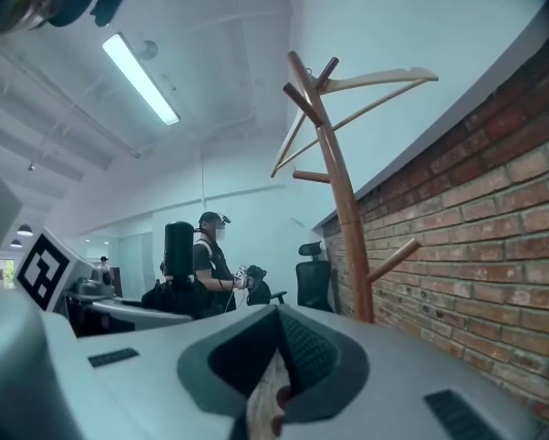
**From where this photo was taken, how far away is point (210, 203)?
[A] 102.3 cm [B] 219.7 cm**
[B] 219.7 cm

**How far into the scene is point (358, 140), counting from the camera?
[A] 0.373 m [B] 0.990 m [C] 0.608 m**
[C] 0.608 m

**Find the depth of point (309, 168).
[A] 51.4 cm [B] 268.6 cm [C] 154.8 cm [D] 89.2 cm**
[C] 154.8 cm

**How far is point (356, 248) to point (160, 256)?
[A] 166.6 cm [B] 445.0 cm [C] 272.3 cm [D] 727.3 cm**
[C] 272.3 cm

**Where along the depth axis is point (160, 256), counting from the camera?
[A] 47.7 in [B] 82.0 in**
[B] 82.0 in

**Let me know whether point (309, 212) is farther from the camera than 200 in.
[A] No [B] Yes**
[A] No

